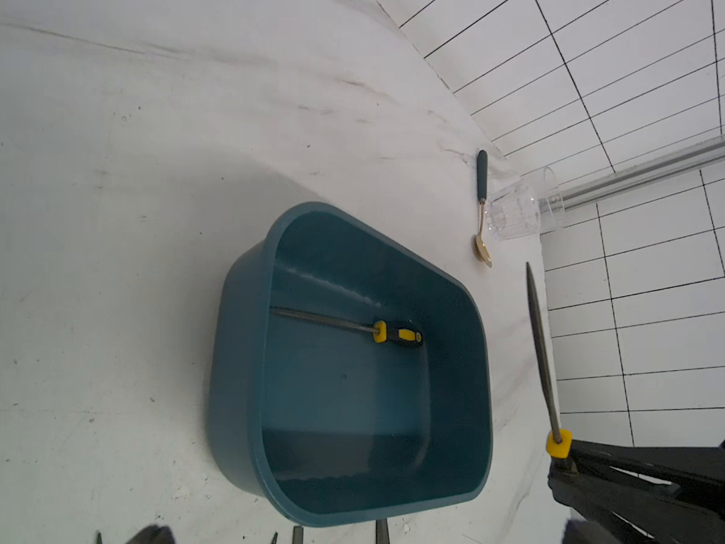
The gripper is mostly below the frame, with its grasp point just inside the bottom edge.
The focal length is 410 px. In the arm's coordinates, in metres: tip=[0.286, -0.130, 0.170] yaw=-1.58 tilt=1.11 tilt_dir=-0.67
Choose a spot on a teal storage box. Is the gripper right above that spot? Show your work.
Teal storage box: at (351, 425)
Going straight down, the gripper lands at: (95, 496)
Gap right in the picture ≈ 0.173 m
Gap up in the picture ≈ 0.035 m
Picture right, in the arm's axes = (cos(yaw), sin(yaw)) = (cos(-1.58), sin(-1.58)) = (-0.009, -1.000)
Picture up, in the arm's axes = (-sin(yaw), cos(yaw)) = (1.000, -0.009)
Move = gap right × picture right + gap up × picture up = 0.173 × (-0.009, -1.000) + 0.035 × (1.000, -0.009) = (0.033, -0.173) m
Goal = tip + move = (0.286, -0.130) + (0.033, -0.173) = (0.319, -0.303) m
Length of the move = √(0.033² + (-0.173)²) = 0.176 m
Lined up (within 0.02 m)? 0.176 ≥ 0.02, so no
